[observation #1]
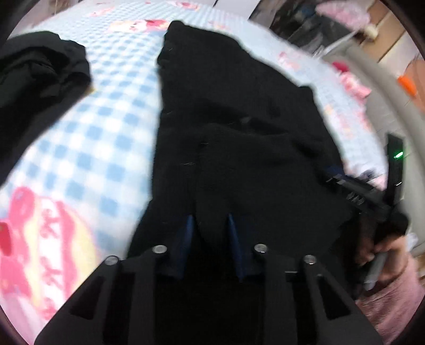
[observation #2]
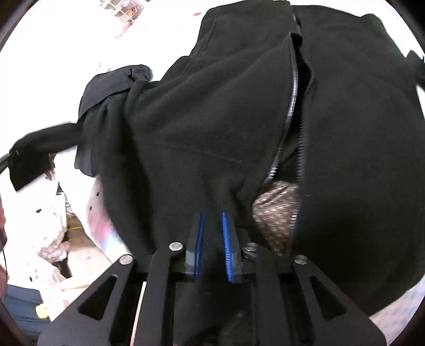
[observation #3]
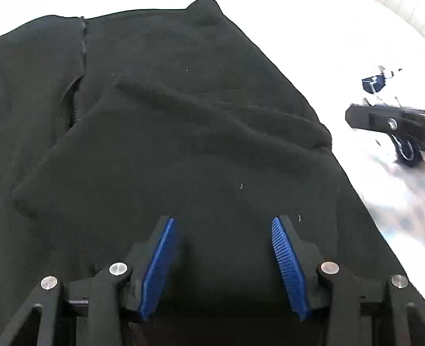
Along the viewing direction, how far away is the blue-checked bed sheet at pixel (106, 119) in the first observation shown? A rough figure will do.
130 mm from the camera.
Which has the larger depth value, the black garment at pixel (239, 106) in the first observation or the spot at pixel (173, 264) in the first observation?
It would be the black garment at pixel (239, 106) in the first observation.
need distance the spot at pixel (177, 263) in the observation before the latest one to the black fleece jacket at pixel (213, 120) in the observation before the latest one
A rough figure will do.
That's roughly 135 mm.
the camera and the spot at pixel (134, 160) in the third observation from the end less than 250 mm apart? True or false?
true
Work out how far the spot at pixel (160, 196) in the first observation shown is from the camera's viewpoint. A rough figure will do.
Looks like 124 mm.
